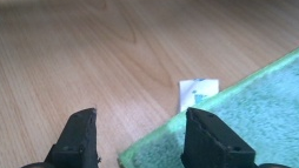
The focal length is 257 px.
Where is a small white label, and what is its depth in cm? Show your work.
Location: (199, 90)
Edge pixels: (179, 95), (212, 95)
Span in the image = 212 - 179 = 33 px
Real span ≈ 1.8 cm
Distance = focal length × real span / span in the image = 257 × 1.8 / 33 = 14.0 cm
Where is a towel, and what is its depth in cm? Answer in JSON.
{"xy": [296, 119], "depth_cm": 13.0}
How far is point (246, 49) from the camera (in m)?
0.16
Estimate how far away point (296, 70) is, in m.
0.15
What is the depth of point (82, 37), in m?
0.16
